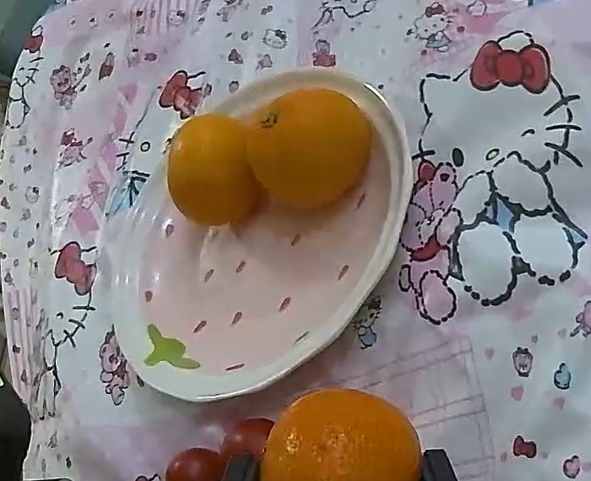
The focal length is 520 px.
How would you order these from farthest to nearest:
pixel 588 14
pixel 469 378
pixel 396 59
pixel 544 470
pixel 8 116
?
1. pixel 8 116
2. pixel 396 59
3. pixel 588 14
4. pixel 469 378
5. pixel 544 470

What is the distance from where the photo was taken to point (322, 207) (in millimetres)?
279

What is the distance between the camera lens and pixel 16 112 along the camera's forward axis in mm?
512

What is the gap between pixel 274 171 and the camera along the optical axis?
25.1cm

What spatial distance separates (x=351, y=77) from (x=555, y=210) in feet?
0.444

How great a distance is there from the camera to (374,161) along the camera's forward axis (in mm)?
257

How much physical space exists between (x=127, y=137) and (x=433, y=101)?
280 mm

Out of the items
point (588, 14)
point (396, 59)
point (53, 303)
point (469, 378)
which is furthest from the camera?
point (53, 303)

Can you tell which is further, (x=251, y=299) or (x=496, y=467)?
(x=251, y=299)

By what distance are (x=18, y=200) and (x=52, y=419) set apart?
28.0 cm

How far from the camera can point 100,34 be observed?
20.72 inches

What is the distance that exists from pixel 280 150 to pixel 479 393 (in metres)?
0.141

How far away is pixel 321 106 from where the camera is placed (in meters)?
0.245

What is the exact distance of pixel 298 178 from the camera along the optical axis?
24.8 centimetres

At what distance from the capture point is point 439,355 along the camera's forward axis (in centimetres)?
19.1

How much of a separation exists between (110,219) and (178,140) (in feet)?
0.413

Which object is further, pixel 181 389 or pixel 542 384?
pixel 181 389

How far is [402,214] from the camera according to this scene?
21.6cm

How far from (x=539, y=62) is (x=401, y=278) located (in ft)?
0.391

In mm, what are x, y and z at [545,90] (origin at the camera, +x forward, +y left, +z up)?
(204, -107, 70)

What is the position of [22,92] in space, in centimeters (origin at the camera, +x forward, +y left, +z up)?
(51.5, 30.5, 17.7)

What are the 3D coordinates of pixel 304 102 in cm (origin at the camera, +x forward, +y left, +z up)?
(24.7, -0.3, 6.7)
